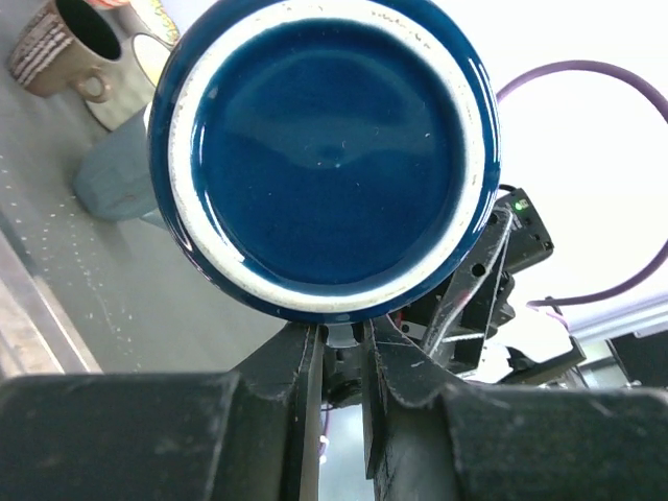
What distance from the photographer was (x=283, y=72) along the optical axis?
9.0 centimetres

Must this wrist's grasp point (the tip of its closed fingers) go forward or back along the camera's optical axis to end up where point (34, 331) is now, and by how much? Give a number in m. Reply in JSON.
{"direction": "forward", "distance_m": 0.153}

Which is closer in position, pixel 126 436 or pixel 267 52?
pixel 126 436

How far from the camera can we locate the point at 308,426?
0.255ft

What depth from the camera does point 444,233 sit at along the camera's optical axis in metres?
0.096

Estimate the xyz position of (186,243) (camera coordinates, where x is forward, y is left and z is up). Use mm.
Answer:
(97, 37, 2)

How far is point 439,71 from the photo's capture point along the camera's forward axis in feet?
0.278

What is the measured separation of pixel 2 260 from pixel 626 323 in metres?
0.903

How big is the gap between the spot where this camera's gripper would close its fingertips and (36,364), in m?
0.273

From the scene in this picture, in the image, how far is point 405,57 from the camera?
86mm

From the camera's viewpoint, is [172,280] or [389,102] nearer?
[389,102]

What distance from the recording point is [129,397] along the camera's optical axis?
3.3 centimetres

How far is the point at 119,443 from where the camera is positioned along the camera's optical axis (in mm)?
31

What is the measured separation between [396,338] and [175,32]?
694mm

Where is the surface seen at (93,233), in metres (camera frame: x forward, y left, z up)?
(0.387, 0.236, 0.017)

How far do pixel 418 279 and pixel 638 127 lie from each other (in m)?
0.745

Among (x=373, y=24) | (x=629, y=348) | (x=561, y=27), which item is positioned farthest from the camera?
(x=629, y=348)

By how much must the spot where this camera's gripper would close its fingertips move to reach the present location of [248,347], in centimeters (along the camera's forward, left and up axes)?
(38.7, 12.0, -10.7)

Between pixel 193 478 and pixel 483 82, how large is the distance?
8.8 cm

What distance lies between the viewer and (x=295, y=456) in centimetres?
6.2

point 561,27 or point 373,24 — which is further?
point 561,27

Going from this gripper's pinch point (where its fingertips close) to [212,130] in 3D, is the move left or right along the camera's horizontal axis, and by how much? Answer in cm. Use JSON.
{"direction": "left", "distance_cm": 3.0}

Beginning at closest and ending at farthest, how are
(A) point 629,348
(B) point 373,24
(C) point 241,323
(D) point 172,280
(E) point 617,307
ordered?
(B) point 373,24 < (D) point 172,280 < (C) point 241,323 < (E) point 617,307 < (A) point 629,348

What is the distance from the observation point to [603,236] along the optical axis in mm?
713

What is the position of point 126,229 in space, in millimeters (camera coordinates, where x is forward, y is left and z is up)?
(428, 225, 23)

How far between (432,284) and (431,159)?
0.030 meters

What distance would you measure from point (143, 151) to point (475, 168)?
32.5 cm
